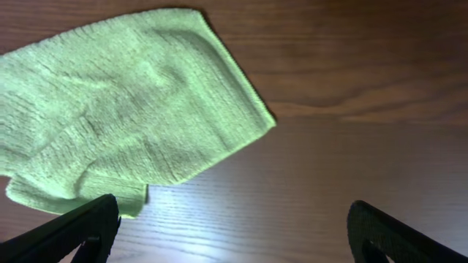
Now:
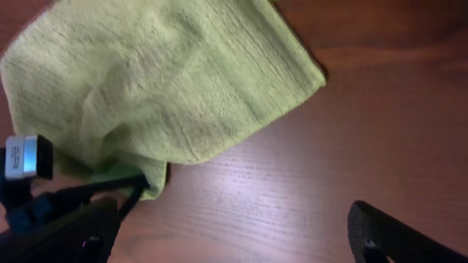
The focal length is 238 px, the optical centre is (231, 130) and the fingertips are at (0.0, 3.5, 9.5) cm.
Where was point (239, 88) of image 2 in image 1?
[214, 124]
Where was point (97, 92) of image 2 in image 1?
[83, 122]
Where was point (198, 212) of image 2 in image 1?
[169, 227]
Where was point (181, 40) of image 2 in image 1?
[172, 87]
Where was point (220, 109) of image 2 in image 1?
[197, 140]
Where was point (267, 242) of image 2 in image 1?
[228, 247]
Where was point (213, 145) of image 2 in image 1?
[191, 169]
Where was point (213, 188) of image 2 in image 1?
[185, 205]
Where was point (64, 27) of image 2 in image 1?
[51, 61]
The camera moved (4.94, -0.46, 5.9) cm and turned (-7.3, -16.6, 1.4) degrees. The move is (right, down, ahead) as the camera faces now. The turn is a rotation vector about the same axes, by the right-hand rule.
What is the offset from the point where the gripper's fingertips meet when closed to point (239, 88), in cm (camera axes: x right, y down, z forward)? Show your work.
Same point in image 1: (214, 124)
Lens distortion: small
Corrected for the turn = (214, 124) rotated by (7.3, 16.6, -1.4) degrees = (284, 92)
Disparity in x = 284 - 239 = 45 px
Pixels from centre = 284 - 231 = 53 px
Depth = (focal length * move right - pixels from centre * move ahead) / disparity = (238 * 4.94 - 53 * 5.9) / 45 = (1175.72 - 312.7) / 45 = 863.02 / 45 = 19.2 cm
Right of the camera = (x - centre x) * depth / focal length = (239 - 231) * 19.2 / 238 = 0.6 cm
Down from the camera = (y - centre y) * depth / focal length = (88 - 130) * 19.2 / 238 = -3.4 cm
Offset = (right, down, depth) - fingertips = (0.6, -3.4, 19.2) - (0.0, 3.5, 9.5) = (0.6, -6.9, 9.7) cm
Between the fingers? no
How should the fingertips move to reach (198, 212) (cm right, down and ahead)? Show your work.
Same point in image 1: (169, 227)
Lens distortion: small
Corrected for the turn = (169, 227) rotated by (7.3, 16.6, -1.4) degrees = (242, 191)
Disparity in x = 242 - 198 = 44 px
Pixels from centre = 242 - 231 = 11 px
Depth = (focal length * move right - pixels from centre * move ahead) / disparity = (238 * 4.94 - 11 * 5.9) / 44 = (1175.72 - 64.9) / 44 = 1110.82 / 44 = 25.2 cm
Right of the camera = (x - centre x) * depth / focal length = (198 - 231) * 25.2 / 238 = -3.5 cm
Down from the camera = (y - centre y) * depth / focal length = (212 - 130) * 25.2 / 238 = 8.7 cm
Offset = (right, down, depth) - fingertips = (-3.5, 8.7, 25.2) - (0.0, 3.5, 9.5) = (-3.5, 5.2, 15.7) cm
Between the fingers? no
